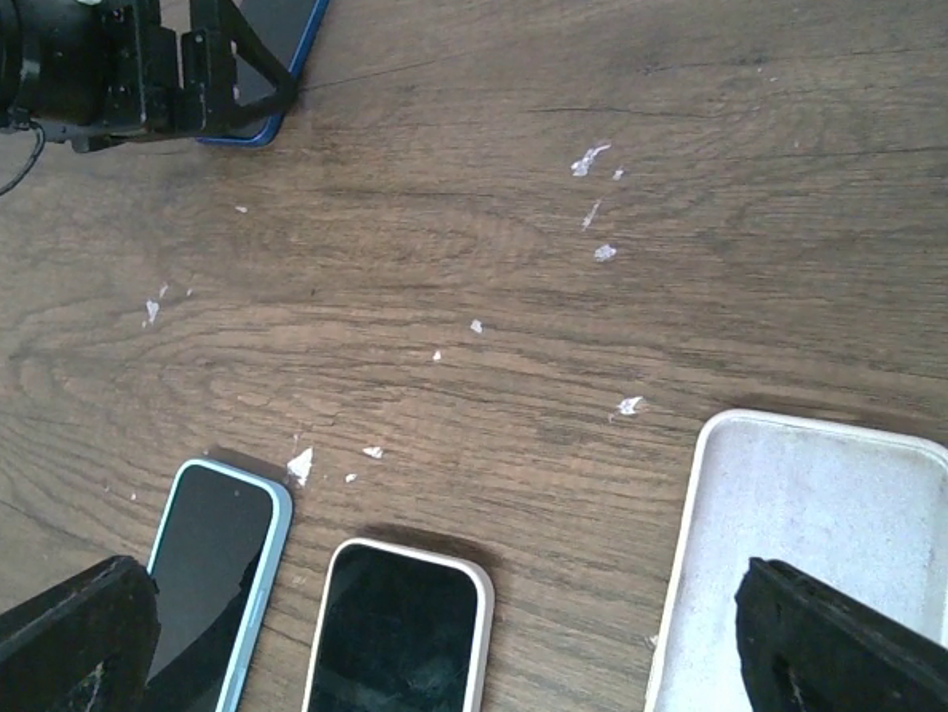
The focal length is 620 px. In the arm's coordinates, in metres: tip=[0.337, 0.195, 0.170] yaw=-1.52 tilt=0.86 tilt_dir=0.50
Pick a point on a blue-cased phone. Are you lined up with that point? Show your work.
Blue-cased phone: pixel (284, 16)
Where the gripper would land if lowered straight down: (637, 583)
Gap right in the image: about -0.179 m
Gap up in the image: about 0.336 m
Image right, in the arm's axes = (cos(yaw), sin(yaw)) = (cos(-1.52), sin(-1.52)) = (0.051, -0.999)
Image up, in the arm's axes = (-sin(yaw), cos(yaw)) = (0.999, 0.051)
Move = gap right * image right + gap up * image up = -0.179 * (0.051, -0.999) + 0.336 * (0.999, 0.051) = (0.327, 0.196) m
Target = tip + move = (0.337, 0.195) + (0.327, 0.196) = (0.664, 0.391) m
Distance to move = sqrt(0.327^2 + 0.196^2) = 0.381 m
Lined up (within 0.02 m)? 0.381 >= 0.02, so no
